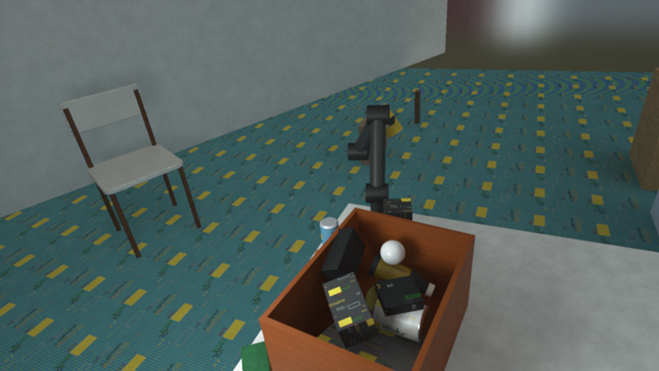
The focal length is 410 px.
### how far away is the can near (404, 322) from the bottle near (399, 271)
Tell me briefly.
Around 14.9 cm, point to point.

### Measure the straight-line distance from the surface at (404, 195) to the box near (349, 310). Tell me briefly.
Approximately 192.1 cm.

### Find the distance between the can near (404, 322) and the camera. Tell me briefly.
Approximately 83.0 cm.

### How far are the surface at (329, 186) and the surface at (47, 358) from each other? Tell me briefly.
roughly 179.1 cm

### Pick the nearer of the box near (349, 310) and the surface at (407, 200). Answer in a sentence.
The box near (349, 310) is the nearer one.

